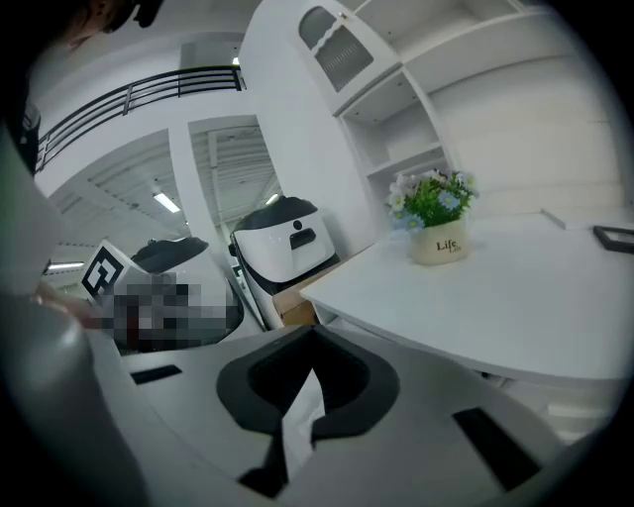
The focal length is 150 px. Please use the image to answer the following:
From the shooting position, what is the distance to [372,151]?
0.501 m

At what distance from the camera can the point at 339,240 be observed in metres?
1.100

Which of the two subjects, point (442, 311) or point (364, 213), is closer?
point (442, 311)

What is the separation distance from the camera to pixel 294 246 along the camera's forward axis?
769 millimetres

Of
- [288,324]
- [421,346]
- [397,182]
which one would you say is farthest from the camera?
[288,324]

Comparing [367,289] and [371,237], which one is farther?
[371,237]

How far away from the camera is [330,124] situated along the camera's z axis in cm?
71.8

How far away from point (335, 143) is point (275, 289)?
89.1 centimetres

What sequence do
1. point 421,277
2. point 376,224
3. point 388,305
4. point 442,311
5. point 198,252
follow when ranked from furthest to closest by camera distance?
point 198,252 → point 376,224 → point 421,277 → point 388,305 → point 442,311

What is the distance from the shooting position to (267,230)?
717 mm

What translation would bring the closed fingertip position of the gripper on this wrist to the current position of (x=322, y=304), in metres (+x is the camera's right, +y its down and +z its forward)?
(0.018, 0.051, 0.176)

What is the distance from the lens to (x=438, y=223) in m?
0.223

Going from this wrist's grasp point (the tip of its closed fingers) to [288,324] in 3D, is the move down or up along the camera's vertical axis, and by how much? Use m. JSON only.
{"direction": "down", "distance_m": 0.188}

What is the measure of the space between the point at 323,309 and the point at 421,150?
0.507 metres

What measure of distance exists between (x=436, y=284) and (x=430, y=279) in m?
0.020

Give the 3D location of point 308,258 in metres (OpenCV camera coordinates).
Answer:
(-0.044, 0.042, 0.808)

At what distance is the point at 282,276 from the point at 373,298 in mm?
564

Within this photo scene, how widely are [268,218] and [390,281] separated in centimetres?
63.7

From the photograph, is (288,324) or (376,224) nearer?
(288,324)

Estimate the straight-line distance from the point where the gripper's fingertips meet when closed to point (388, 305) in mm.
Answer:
158

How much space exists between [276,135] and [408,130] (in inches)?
47.79

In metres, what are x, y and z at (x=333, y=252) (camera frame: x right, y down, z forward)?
(0.105, 0.004, 0.928)

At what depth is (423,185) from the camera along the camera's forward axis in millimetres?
227

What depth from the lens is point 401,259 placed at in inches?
13.16

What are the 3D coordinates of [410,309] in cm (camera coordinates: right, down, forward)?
(13.2, 8.2, 18.1)

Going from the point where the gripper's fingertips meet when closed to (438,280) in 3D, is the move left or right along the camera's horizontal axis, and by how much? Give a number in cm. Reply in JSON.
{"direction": "right", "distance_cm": 21.3}

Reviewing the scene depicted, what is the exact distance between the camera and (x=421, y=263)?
274 mm
